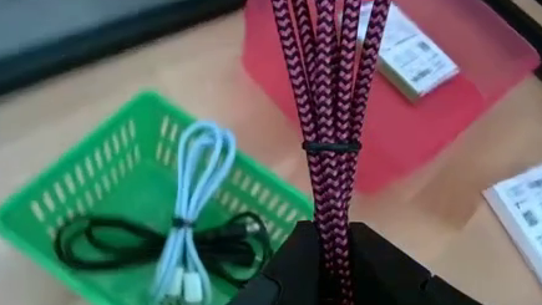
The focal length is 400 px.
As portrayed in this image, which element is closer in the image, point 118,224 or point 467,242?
point 118,224

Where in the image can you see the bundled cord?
(329, 303)

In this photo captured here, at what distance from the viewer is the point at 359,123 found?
0.320 ft

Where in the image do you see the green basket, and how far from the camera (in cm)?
[148,234], 24.3 cm

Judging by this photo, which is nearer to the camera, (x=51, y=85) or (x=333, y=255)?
(x=333, y=255)

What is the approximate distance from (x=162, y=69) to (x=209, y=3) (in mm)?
86

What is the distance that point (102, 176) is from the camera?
0.24 meters

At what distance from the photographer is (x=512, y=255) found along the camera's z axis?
0.34 m

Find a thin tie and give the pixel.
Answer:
[330,146]

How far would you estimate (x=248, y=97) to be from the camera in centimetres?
34.3

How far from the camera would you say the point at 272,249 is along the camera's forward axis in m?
0.27

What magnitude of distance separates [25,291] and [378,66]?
0.35 metres

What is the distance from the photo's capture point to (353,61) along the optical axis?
96 mm

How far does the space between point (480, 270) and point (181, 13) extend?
33.0 cm

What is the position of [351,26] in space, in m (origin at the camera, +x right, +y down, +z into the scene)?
(0.019, -0.029, 0.093)

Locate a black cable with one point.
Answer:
[99, 244]

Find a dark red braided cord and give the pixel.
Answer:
[329, 79]

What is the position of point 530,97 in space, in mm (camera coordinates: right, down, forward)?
(313, -66, 480)

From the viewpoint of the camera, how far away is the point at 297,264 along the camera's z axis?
0.248 feet

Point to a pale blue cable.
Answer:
(191,211)

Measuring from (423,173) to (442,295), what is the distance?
314 millimetres

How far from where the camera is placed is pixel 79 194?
23.2 cm

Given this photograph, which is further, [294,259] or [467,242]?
[467,242]
